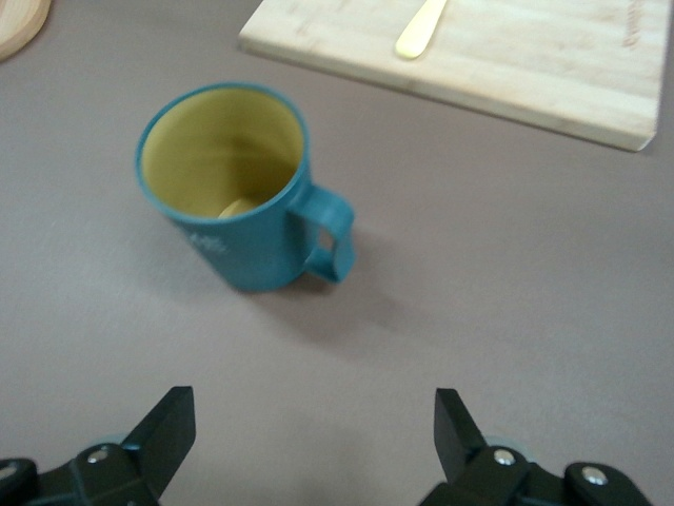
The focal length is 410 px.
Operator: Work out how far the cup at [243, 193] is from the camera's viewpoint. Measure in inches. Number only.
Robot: 11.1
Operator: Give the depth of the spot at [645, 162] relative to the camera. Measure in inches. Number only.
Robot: 11.5
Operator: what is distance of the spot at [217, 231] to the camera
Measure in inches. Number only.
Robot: 7.2
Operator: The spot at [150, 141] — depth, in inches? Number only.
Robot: 7.9
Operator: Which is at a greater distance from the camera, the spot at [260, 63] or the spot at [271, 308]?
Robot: spot at [260, 63]
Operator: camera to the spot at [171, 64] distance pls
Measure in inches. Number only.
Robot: 13.9
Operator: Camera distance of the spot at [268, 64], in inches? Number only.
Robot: 13.7
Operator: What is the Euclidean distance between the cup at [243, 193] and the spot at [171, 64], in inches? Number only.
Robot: 6.5
